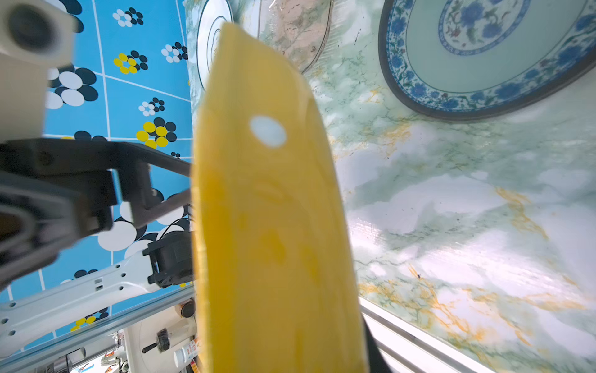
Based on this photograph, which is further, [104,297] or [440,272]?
[104,297]

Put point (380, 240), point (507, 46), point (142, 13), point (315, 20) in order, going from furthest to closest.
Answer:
1. point (142, 13)
2. point (315, 20)
3. point (380, 240)
4. point (507, 46)

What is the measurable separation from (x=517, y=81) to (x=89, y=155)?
0.305 metres

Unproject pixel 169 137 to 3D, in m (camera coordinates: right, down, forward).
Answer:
(-0.449, -0.125, 0.640)

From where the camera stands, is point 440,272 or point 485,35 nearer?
point 485,35

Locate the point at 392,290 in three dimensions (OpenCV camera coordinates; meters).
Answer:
(0.084, 0.111, 0.226)

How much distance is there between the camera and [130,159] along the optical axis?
0.169 m

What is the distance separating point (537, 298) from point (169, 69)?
0.856 metres

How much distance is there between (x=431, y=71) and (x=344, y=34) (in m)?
0.112

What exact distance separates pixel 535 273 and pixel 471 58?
0.157 meters

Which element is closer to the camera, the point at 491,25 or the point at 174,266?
the point at 491,25

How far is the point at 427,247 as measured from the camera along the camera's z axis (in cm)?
19.8

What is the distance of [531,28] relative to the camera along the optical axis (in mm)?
139

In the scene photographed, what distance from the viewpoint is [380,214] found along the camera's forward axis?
227mm

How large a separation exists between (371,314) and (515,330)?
0.423 ft

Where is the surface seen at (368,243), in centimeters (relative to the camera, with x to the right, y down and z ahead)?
(6.2, 6.8, 24.1)

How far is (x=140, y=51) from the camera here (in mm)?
570

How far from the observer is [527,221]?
0.493 ft

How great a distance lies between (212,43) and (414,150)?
485 mm

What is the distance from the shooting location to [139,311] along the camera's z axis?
2.006 feet

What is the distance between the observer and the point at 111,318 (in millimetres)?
579

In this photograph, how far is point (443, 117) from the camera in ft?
0.536

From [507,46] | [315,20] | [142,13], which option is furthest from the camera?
[142,13]
